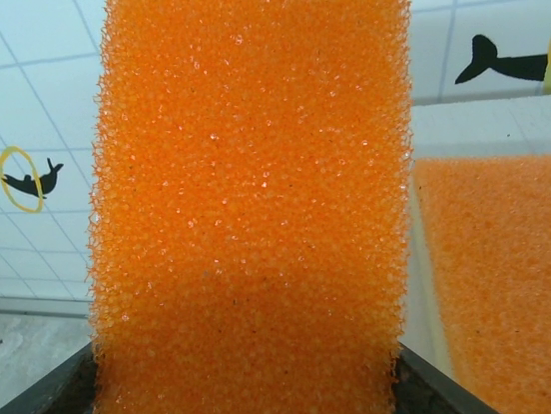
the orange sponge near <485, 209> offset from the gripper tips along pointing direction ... 53 millimeters
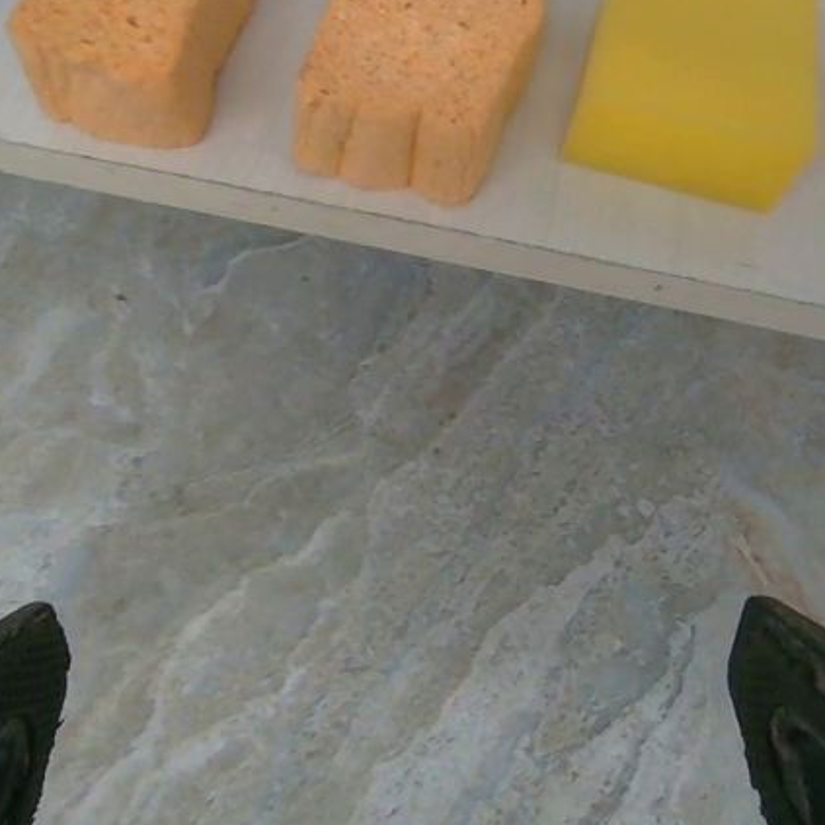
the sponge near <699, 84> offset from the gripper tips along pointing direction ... 175 millimeters
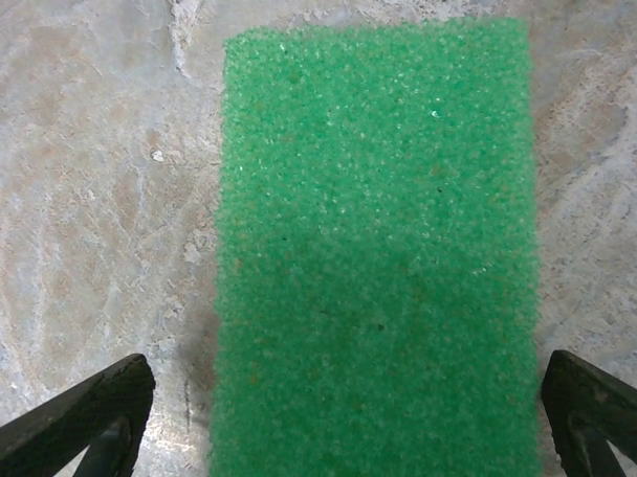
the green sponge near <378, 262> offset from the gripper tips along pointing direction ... 19 millimeters
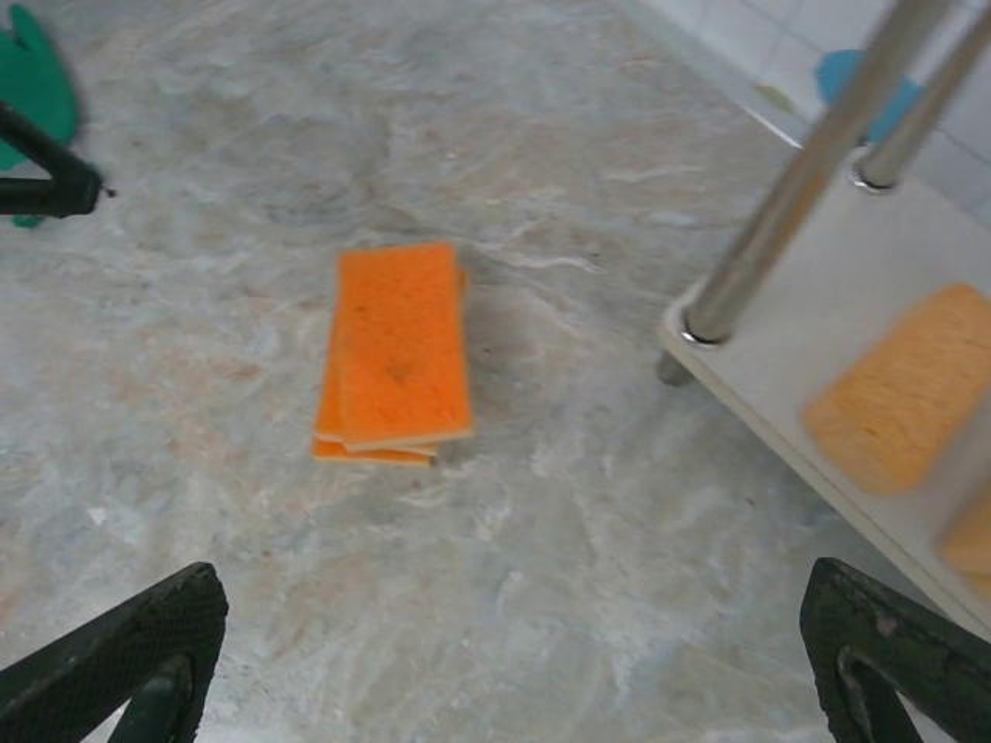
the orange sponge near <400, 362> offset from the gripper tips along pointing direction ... 223 millimeters
